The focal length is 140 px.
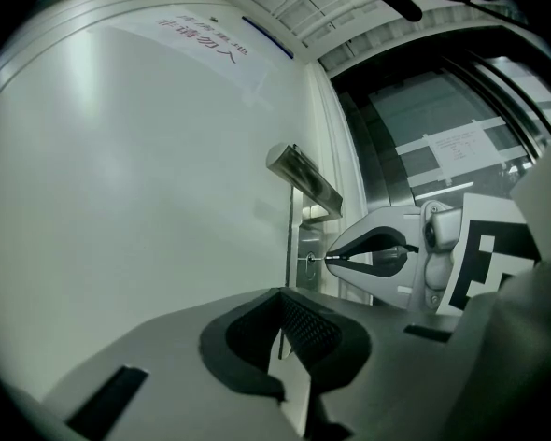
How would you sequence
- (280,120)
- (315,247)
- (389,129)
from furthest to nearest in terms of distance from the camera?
1. (389,129)
2. (280,120)
3. (315,247)

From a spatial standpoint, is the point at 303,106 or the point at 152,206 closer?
the point at 152,206

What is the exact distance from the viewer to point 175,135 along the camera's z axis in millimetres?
105

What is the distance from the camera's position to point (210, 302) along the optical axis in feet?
0.34

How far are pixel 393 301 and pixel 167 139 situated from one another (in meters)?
0.25

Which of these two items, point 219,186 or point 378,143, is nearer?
point 219,186

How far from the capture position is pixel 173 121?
0.10 metres

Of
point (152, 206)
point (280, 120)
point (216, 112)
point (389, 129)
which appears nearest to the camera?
point (152, 206)

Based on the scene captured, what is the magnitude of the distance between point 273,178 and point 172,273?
0.15 meters

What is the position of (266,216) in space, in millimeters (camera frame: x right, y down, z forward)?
(-11, -5, 167)

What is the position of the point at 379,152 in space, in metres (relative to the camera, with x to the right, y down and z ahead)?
(0.494, -0.323, 0.539)

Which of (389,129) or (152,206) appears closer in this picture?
(152,206)

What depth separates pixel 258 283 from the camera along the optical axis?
0.14 m

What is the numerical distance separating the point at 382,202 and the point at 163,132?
0.57 metres

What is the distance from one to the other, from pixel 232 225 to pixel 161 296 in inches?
3.39

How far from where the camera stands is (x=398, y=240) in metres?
0.11

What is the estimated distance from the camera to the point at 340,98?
2.220 feet

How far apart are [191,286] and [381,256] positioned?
0.49 metres

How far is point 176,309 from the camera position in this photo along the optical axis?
0.09 meters

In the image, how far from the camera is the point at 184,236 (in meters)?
0.10

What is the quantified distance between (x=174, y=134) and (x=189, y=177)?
4.7cm

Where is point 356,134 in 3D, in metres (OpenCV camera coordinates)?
(0.381, -0.411, 0.550)

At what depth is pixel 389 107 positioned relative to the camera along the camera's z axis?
55.6 centimetres
